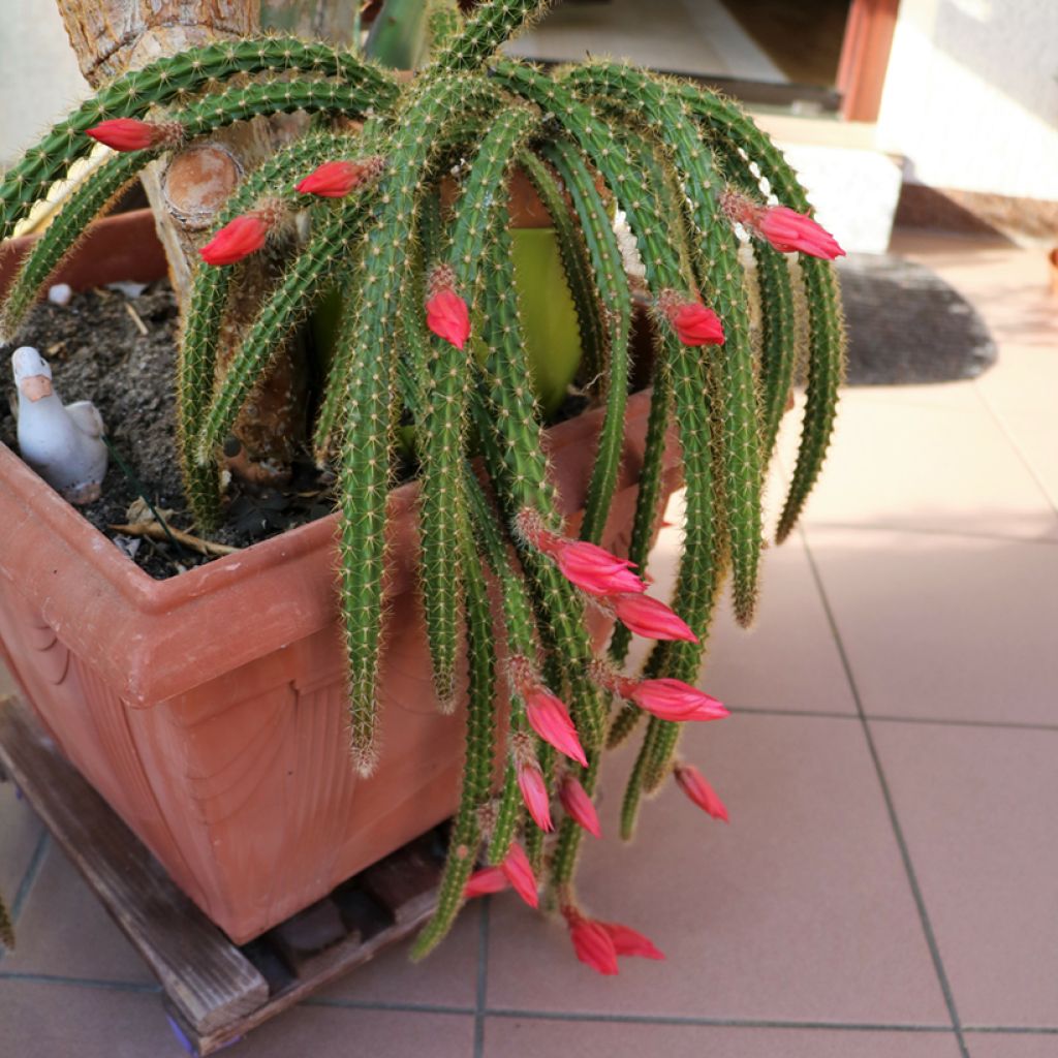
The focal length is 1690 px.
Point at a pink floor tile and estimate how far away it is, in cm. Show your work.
Pixel: (742, 892)
Endpoints: (491, 956), (897, 853)
Span in pixels = √((897 - 491)² + (956 - 853)²) = 419 px
Real span ≈ 29.6 cm
Depth = focal length · real span / span in pixels = 1690 · 29.6 / 419 = 119.4 cm
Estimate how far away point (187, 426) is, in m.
0.979
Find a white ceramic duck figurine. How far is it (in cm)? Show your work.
Pixel: (57, 432)
Endpoints: (17, 349), (91, 501)
Span in pixels = √((91 - 17)² + (501 - 349)²) = 169 px
Real span ≈ 10.2 cm
Depth = focal length · real span / span in pixels = 1690 · 10.2 / 169 = 102.0 cm
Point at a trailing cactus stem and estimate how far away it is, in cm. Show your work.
Pixel: (456, 390)
Endpoints: (439, 694), (502, 111)
Span in pixels = √((502 - 439)² + (694 - 111)²) = 586 px
Real span ≈ 30.2 cm
Depth = focal length · real span / span in pixels = 1690 · 30.2 / 586 = 87.1 cm
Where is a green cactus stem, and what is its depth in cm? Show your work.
Pixel: (472, 761)
Endpoints: (425, 956), (469, 536)
Span in pixels = √((469 - 425)² + (956 - 536)²) = 422 px
Real span ≈ 24.2 cm
Depth = focal length · real span / span in pixels = 1690 · 24.2 / 422 = 96.9 cm
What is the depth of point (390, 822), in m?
1.080
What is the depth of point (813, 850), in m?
1.238
